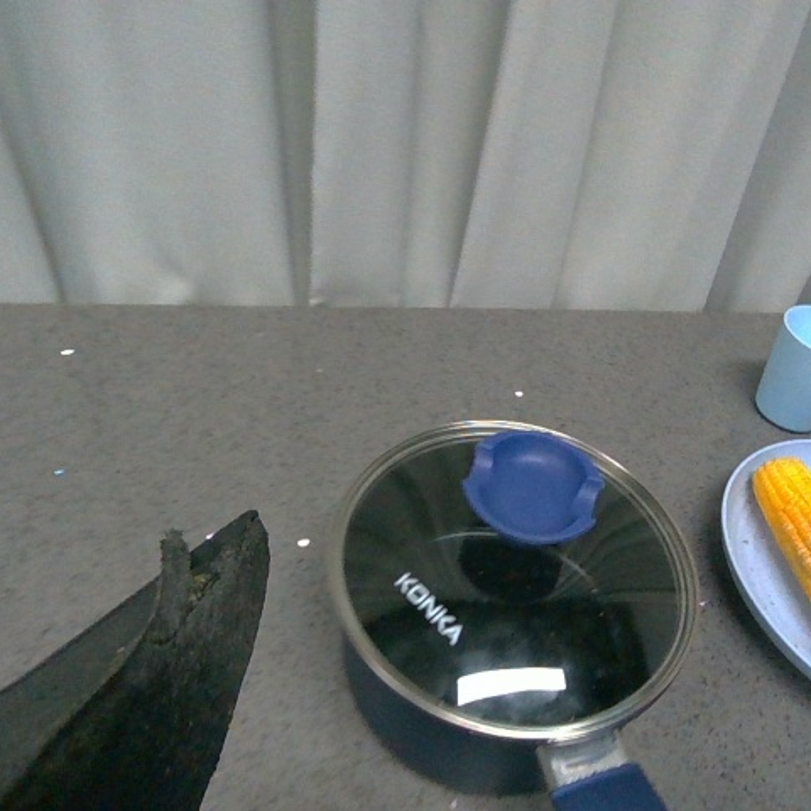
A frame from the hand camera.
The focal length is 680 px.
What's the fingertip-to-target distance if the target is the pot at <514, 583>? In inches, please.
8.0 inches
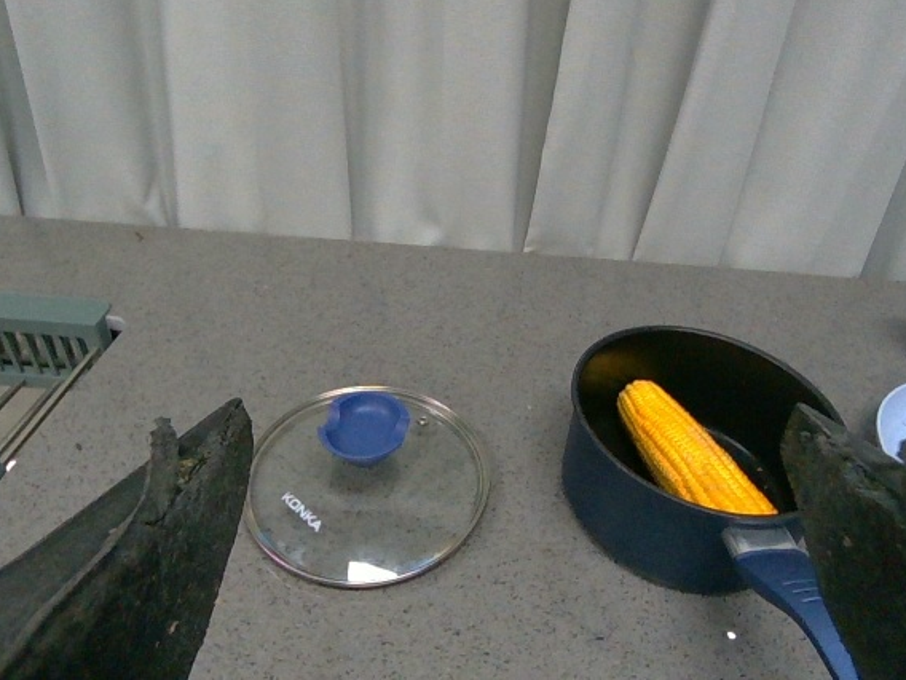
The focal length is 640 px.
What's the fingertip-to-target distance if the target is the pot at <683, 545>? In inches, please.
12.1 inches
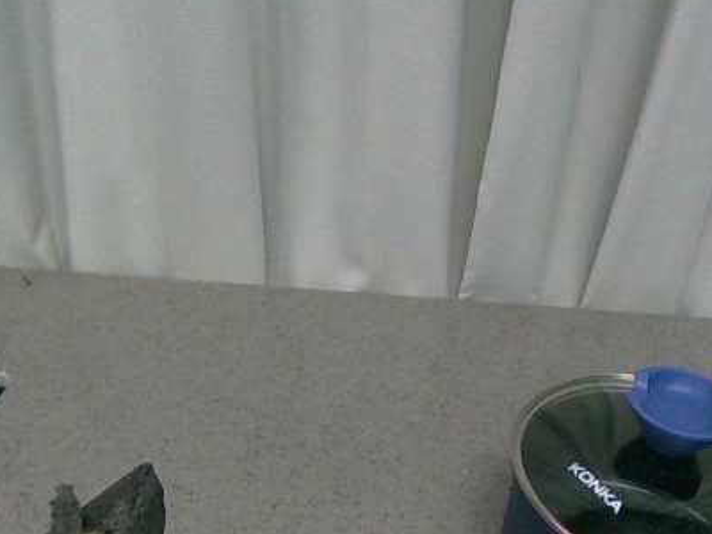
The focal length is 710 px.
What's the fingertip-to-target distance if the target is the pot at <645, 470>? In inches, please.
12.7 inches
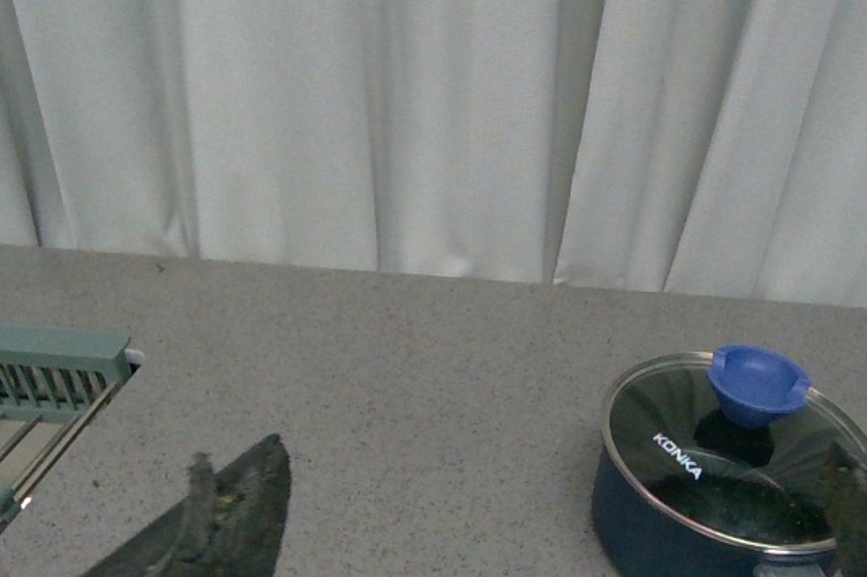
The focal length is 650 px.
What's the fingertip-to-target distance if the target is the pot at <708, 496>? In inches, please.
11.3 inches
